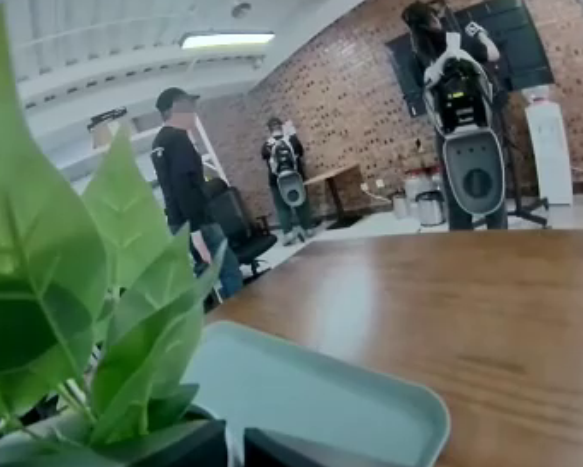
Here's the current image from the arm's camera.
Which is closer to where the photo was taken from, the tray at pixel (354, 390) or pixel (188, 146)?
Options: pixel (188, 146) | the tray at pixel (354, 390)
the tray at pixel (354, 390)
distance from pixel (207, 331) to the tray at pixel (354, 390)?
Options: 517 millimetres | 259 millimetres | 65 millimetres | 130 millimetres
259 millimetres
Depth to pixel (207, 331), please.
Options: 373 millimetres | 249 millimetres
373 millimetres
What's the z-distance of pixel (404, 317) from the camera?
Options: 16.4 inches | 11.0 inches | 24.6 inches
11.0 inches
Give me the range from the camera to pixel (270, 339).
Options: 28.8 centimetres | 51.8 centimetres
28.8 centimetres
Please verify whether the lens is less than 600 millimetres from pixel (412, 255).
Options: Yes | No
Yes
